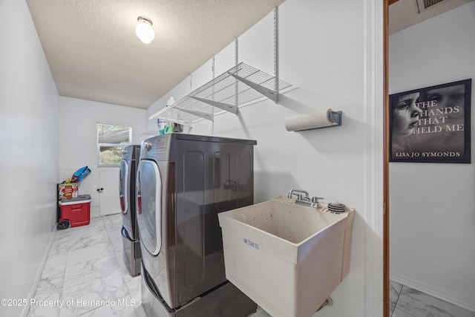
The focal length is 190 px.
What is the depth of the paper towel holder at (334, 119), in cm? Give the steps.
Edges: (333, 110), (333, 126)
Actual size ≈ 10.0 cm
Size in the image = 126 - 110 = 16 px
Depth = focal length * actual size / size in the image = 190 * 10.0 / 16 = 118.8 cm
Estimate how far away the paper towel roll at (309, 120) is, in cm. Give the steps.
Edges: (284, 124), (328, 117)
Actual size ≈ 28.6 cm
Size in the image = sqrt((328 - 284)^2 + (124 - 117)^2) = 45 px
Depth = focal length * actual size / size in the image = 190 * 28.6 / 45 = 120.8 cm
